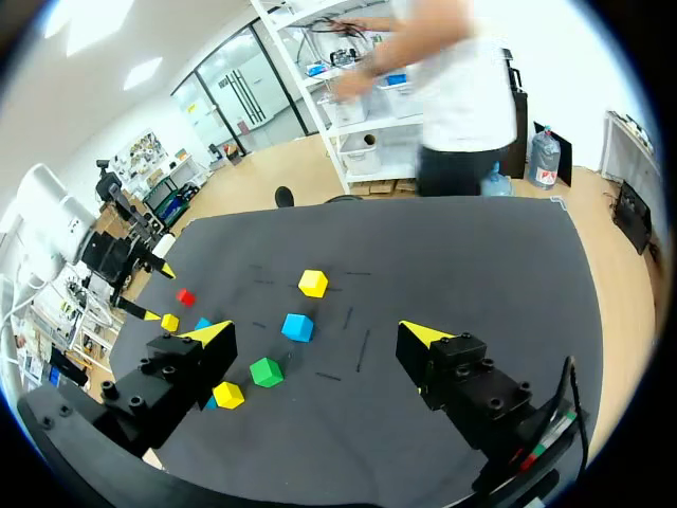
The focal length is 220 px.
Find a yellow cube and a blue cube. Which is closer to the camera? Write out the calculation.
Yellow cube: at (313, 283), depth ≈ 32.7 cm
Blue cube: at (297, 328), depth ≈ 28.1 cm
Comparison: 28.1 < 32.7
Closer to the camera: blue cube
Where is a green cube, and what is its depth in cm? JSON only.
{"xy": [267, 375], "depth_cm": 24.8}
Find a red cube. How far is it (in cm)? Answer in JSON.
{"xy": [184, 295], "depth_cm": 43.8}
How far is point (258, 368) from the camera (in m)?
0.257
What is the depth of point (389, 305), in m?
0.287
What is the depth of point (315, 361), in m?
0.271
